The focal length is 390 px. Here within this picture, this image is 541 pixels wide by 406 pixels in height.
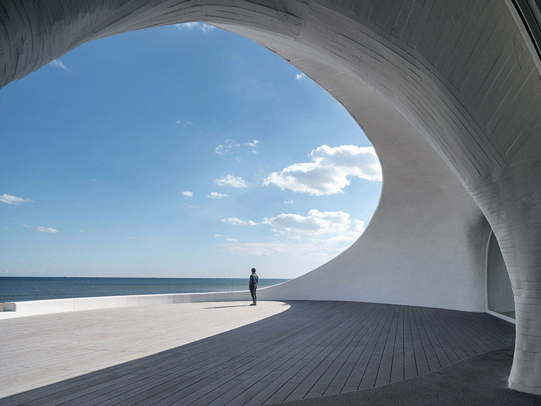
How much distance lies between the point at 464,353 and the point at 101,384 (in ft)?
16.2

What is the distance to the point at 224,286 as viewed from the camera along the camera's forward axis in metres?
73.9

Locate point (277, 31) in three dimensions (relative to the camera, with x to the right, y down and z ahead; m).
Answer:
(0.08, -1.83, 4.18)

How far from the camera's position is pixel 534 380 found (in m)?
4.00

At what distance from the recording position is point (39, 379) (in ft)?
13.9

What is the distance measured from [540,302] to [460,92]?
7.61 ft

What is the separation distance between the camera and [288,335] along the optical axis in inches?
287

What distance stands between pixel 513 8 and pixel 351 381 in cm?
389

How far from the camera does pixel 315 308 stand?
1253 cm

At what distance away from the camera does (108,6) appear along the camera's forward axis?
2.31 metres

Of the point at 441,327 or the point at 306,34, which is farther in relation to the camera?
the point at 441,327

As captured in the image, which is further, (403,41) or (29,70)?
(403,41)

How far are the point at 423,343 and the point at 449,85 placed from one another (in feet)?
14.3

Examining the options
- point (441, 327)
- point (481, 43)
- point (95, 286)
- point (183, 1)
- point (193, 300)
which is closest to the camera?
point (183, 1)

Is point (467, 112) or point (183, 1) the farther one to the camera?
point (467, 112)

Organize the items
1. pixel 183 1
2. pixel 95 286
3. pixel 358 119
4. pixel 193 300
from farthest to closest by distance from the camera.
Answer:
pixel 95 286 > pixel 193 300 > pixel 358 119 > pixel 183 1

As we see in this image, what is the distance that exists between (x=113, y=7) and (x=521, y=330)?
480cm

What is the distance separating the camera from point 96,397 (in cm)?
365

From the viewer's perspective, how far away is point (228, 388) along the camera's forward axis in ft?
13.1

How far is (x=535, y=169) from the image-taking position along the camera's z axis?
4133 mm

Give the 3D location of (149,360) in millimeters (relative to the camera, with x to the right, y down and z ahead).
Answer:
(-1609, 2083, 5195)

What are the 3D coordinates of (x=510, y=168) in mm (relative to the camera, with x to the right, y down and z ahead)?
(2609, -379, 4262)

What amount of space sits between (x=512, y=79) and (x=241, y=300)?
42.2ft
